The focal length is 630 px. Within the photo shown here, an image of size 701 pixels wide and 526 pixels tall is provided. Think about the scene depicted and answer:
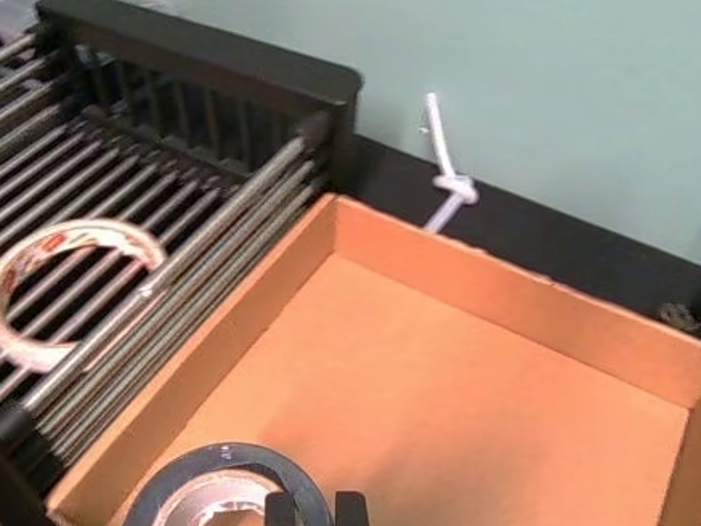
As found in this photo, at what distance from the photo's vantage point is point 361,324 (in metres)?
0.317

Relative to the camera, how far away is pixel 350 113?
30.9 cm

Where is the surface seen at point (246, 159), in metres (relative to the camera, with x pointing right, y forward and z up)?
(-0.061, 0.366, 0.059)

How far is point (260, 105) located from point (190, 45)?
1.98 inches

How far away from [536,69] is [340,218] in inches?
5.07

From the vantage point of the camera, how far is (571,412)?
0.939 feet

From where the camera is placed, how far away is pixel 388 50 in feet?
1.282

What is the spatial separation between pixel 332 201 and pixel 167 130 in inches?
5.26

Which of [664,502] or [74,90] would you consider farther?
[74,90]

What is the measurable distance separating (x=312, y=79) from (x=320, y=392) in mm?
149

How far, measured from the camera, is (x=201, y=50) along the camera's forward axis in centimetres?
33.0

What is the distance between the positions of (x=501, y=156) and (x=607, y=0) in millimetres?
102

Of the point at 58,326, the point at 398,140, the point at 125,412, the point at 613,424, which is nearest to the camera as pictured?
the point at 125,412

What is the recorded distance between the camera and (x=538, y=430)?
27.9 centimetres

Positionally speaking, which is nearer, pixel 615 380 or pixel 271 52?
pixel 615 380

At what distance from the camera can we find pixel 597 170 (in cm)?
36.4

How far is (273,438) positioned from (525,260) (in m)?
0.171

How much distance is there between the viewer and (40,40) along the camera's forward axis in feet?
1.217

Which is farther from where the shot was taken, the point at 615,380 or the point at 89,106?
the point at 89,106

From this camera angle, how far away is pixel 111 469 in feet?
0.752

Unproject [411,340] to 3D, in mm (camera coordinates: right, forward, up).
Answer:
(29, 311, -38)

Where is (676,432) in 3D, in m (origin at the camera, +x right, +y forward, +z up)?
(0.141, 0.281, -0.074)

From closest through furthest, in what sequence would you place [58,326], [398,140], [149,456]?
[149,456], [58,326], [398,140]
